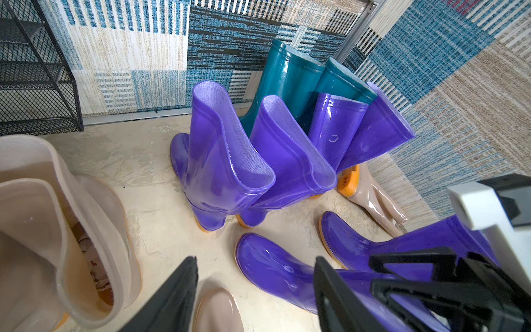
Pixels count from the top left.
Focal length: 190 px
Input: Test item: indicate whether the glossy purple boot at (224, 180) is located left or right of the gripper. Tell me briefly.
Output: Should be left.
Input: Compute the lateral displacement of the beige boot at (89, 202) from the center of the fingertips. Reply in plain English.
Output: 0.134 m to the left to line up with the beige boot at (89, 202).
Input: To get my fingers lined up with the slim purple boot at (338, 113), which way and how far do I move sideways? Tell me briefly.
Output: It's 0.193 m to the right.
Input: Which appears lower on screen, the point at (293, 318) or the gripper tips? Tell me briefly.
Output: The point at (293, 318) is lower in the image.
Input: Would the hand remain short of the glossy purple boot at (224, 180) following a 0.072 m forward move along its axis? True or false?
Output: True.
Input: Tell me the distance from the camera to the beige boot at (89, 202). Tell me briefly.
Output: The beige boot at (89, 202) sits about 0.149 m away.
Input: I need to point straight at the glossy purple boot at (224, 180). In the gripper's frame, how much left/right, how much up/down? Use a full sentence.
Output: It's 0.038 m to the left and 0.030 m down in the gripper's frame.
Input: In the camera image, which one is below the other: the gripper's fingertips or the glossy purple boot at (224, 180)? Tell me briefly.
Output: The gripper's fingertips appear below the glossy purple boot at (224, 180) in the camera image.
